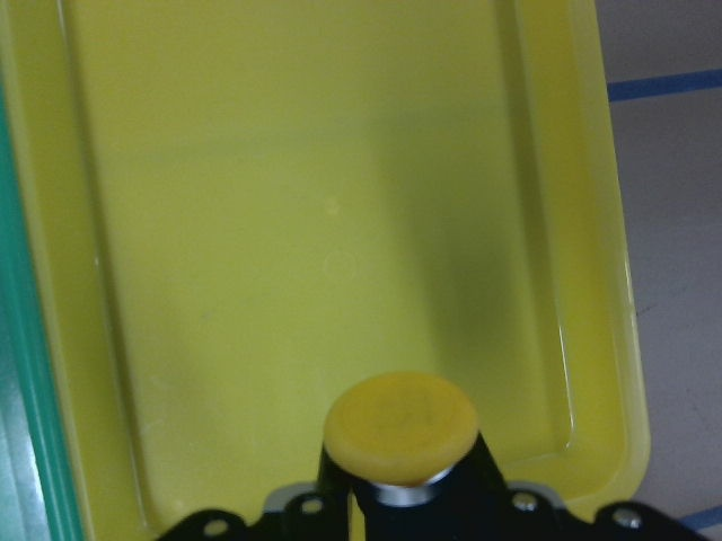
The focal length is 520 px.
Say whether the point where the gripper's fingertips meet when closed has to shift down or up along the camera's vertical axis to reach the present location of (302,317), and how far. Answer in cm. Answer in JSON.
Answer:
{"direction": "up", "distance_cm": 3.5}

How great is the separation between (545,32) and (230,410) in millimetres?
235

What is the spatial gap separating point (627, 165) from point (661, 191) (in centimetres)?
2.4

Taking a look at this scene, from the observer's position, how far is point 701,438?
283mm

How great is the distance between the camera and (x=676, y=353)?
279 millimetres

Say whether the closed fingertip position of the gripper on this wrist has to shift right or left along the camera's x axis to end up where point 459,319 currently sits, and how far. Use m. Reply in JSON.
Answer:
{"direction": "right", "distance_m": 0.036}

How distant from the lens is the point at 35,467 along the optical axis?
0.23 m

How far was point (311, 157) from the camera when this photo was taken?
0.813ft

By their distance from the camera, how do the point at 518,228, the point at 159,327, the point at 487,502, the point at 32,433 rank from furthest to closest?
the point at 518,228 > the point at 159,327 > the point at 32,433 > the point at 487,502

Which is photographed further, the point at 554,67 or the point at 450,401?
the point at 554,67

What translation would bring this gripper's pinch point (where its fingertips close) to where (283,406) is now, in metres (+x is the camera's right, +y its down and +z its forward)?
(-0.049, 0.007, 0.088)

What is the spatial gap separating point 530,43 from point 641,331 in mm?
159

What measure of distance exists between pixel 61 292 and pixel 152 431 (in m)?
0.07

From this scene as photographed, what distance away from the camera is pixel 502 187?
0.856ft

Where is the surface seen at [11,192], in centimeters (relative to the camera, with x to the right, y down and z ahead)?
(-13.6, -3.0, 20.2)

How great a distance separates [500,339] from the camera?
261mm

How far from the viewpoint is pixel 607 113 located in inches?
9.44

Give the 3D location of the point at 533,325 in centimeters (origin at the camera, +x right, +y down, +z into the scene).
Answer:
(8.5, 2.7, 26.3)

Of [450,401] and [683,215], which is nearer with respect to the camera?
[450,401]

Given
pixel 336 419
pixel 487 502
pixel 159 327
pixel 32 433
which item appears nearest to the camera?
pixel 487 502

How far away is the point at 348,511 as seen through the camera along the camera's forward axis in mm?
124

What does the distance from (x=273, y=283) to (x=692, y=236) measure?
221 millimetres

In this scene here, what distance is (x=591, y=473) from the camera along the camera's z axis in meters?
0.25

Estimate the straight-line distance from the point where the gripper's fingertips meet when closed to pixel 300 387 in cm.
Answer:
9.8

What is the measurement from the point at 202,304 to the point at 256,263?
0.03 meters

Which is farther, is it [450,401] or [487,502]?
[450,401]

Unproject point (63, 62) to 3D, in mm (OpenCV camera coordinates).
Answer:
(-131, -91, 229)
